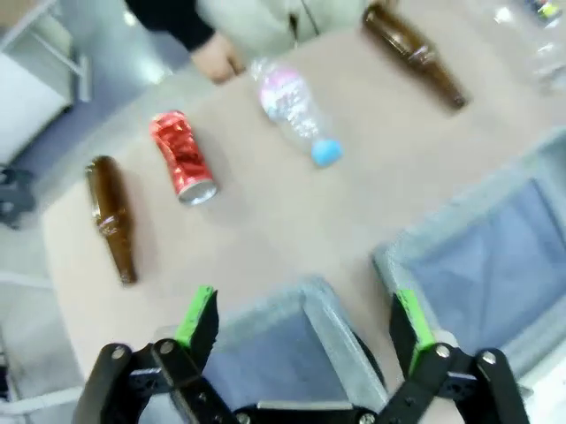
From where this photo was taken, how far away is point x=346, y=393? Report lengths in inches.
12.2 inches
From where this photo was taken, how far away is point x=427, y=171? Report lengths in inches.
12.1 inches
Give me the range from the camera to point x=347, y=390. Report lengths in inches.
12.1 inches
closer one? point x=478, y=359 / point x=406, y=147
point x=478, y=359
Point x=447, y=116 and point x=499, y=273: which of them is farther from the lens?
point x=447, y=116
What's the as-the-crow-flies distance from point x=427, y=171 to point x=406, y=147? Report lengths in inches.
1.4 inches
